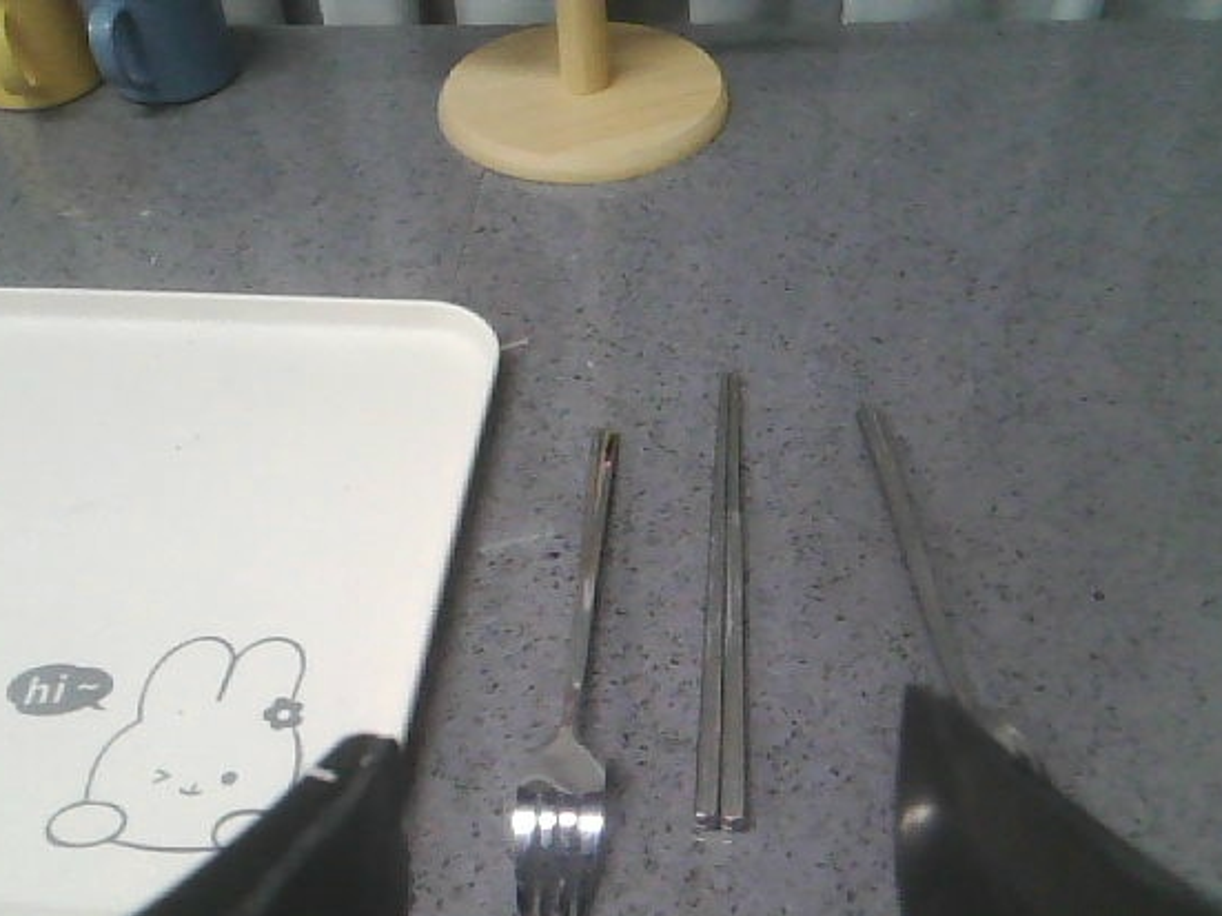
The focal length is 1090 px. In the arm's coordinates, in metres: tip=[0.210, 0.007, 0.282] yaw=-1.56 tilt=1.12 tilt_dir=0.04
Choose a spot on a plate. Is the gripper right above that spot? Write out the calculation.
Plate: at (202, 493)
Spot straight below the gripper: below the image
Offset right in the image ≈ -0.168 m
Offset up in the image ≈ 0.214 m
Image right, in the arm's axes = (cos(yaw), sin(yaw)) = (cos(-1.56), sin(-1.56)) = (0.011, -1.000)
Image up, in the arm's axes = (-sin(yaw), cos(yaw)) = (1.000, 0.011)
Move = offset right · image right + offset up · image up = -0.168 · (0.011, -1.000) + 0.214 · (1.000, 0.011) = (0.212, 0.170) m
Goal = tip + move = (0.210, 0.007) + (0.212, 0.170) = (0.422, 0.177) m
Distance to move = √(0.212² + 0.170²) = 0.272 m
Lined up (within 0.02 m)? 0.272 ≥ 0.02, so no
